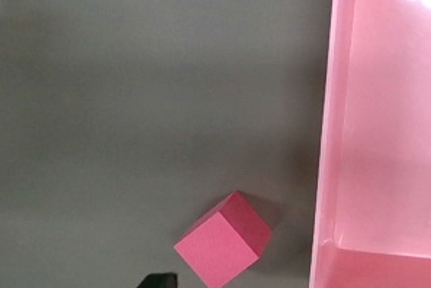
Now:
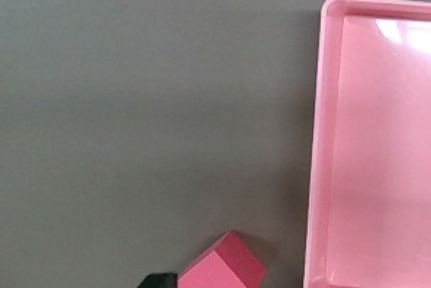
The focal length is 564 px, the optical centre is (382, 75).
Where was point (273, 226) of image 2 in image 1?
[280, 187]
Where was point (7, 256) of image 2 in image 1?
[4, 213]
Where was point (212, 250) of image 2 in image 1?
[216, 211]
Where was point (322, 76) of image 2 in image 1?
[336, 29]
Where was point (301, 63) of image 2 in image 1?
[311, 16]
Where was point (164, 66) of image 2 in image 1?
[166, 17]
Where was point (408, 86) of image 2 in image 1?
[425, 43]
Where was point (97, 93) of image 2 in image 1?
[95, 45]
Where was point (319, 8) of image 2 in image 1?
out of view
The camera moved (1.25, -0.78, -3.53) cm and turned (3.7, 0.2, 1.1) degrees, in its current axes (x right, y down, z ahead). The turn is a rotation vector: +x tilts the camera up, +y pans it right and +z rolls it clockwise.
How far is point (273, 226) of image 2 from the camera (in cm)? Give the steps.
In image 1: (280, 187)
Lens distortion: small
Without the rotation = (280, 187) rotated by (-3.7, -0.2, -1.1) degrees = (279, 227)
Shift in x = 279 − 273 = 6 px, too small to triangulate
Depth ≈ 61.4 cm
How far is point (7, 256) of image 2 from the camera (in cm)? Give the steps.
In image 1: (4, 213)
Lens distortion: too large to triangulate
Depth ≈ 62.6 cm
